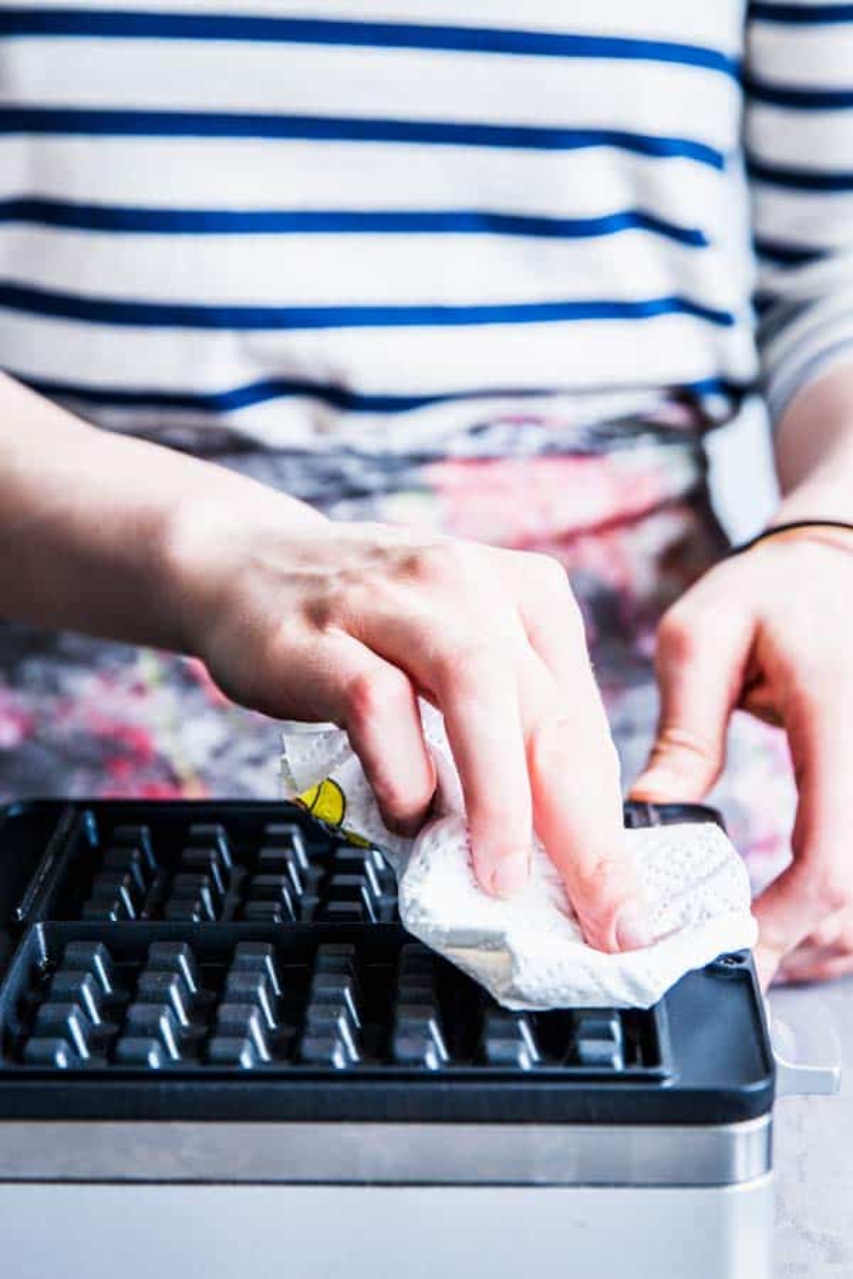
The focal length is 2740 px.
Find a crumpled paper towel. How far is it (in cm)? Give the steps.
Position in the image: (542, 911)
Endpoints: (286, 792), (751, 945)
Size in the image = sqrt((751 - 286)^2 + (945 - 792)^2) = 490 px
Actual size: about 12.5 cm
Depth = focal length * actual size / size in the image = 2740 * 12.5 / 490 = 69.9 cm
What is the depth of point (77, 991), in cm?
69.6
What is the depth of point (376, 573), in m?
0.741
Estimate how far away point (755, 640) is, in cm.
86.1
